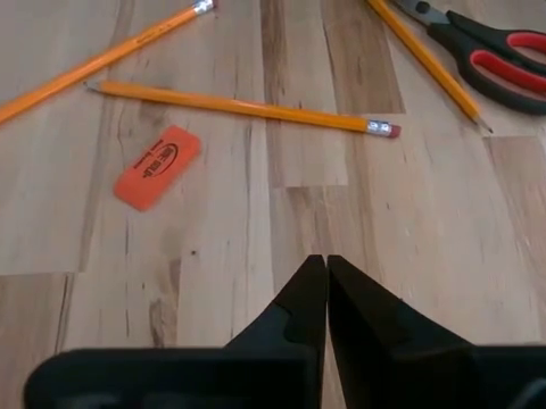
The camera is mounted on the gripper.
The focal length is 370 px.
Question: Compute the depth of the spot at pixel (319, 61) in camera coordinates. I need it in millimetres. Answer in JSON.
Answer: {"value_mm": 240}

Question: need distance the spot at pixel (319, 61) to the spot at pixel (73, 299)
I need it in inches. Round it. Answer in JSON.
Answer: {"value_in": 8}

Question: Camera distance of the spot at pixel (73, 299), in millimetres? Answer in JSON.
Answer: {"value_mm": 171}

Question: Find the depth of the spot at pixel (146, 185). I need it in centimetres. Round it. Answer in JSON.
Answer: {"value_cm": 19}

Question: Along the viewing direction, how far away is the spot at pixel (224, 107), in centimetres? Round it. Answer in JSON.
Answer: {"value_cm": 22}

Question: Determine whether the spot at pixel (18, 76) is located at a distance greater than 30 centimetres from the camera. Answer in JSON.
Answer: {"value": false}

